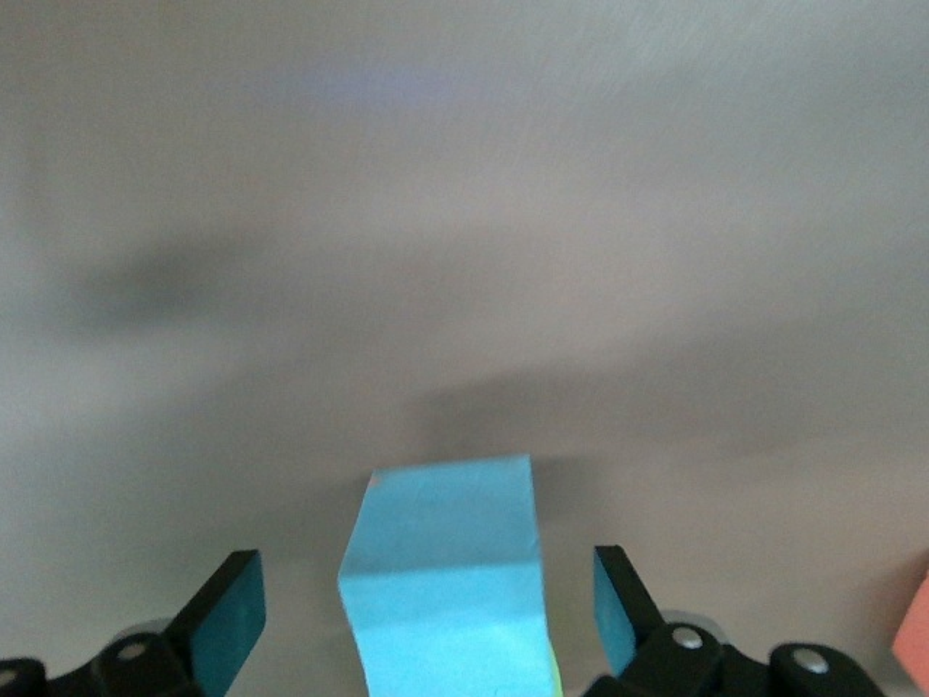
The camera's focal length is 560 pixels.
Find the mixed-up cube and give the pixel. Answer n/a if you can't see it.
n/a
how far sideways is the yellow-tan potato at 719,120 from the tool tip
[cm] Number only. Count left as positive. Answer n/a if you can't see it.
n/a
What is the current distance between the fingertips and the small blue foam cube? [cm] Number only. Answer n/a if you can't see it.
2.0
